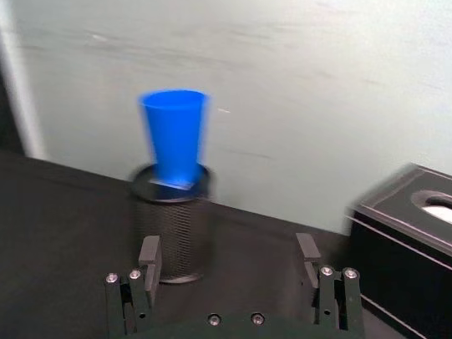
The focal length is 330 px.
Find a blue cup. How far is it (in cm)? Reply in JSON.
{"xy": [175, 137], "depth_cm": 29.1}
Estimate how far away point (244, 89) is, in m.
0.652
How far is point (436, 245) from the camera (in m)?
0.236
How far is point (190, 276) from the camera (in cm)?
32.5
